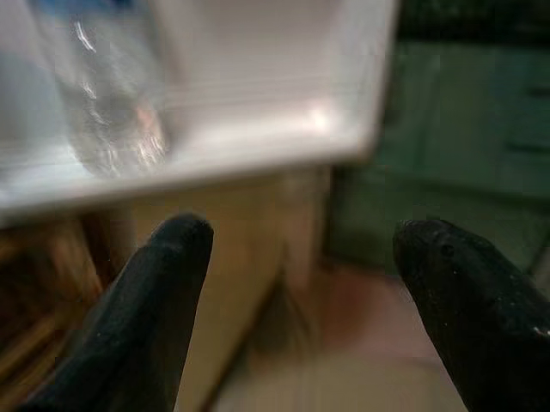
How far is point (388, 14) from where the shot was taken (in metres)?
0.241

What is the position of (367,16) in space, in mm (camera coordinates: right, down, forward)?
(66, -133, 248)

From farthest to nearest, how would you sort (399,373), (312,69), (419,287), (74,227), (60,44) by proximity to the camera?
(399,373)
(74,227)
(312,69)
(60,44)
(419,287)

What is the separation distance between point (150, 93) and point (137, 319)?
20.4 cm

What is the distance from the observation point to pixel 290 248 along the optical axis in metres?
0.949

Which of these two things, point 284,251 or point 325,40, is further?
point 284,251

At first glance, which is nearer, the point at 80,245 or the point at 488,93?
the point at 80,245

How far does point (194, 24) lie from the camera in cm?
23.6

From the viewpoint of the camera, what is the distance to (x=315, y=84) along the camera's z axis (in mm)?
283

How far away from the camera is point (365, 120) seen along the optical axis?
11.92 inches

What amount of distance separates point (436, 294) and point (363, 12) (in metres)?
0.233

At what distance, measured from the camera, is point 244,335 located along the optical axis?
88.4cm

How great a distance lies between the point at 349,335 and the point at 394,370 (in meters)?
0.132

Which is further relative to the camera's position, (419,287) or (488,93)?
(488,93)

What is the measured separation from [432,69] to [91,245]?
91.0 centimetres

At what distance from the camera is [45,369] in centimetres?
42.5

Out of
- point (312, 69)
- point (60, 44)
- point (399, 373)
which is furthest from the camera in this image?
point (399, 373)

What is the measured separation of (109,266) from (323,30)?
0.371 meters

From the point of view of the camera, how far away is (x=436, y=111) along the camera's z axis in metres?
0.977

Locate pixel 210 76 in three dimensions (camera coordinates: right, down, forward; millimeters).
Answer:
(-46, -90, 249)

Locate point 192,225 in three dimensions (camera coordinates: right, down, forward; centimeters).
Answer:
(-2.1, 0.6, 8.8)

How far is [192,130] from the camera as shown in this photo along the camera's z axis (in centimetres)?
27.0

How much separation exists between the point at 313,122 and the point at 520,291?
25.9cm
